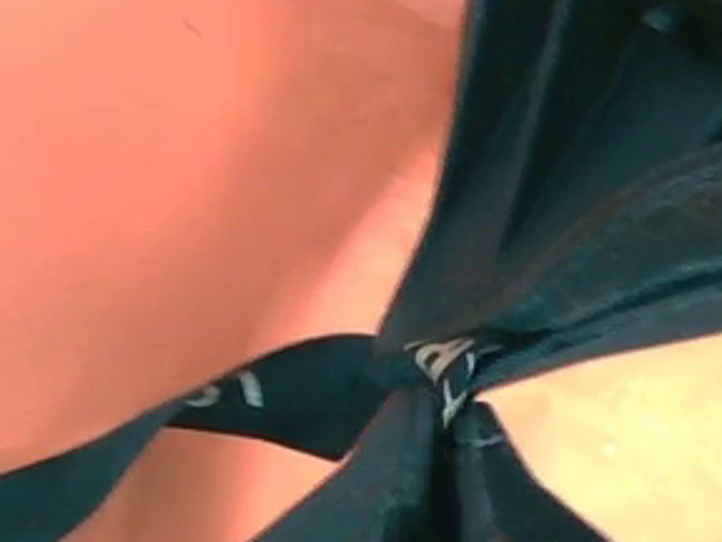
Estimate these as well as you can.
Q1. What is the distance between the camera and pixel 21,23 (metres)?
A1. Pixel 21,23 is at a depth of 0.204 m.

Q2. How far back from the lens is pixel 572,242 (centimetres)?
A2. Pixel 572,242 appears at a camera distance of 12.5 cm.

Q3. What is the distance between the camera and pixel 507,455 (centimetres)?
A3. The depth of pixel 507,455 is 11.5 cm.

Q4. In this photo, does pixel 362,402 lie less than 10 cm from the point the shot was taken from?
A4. No.

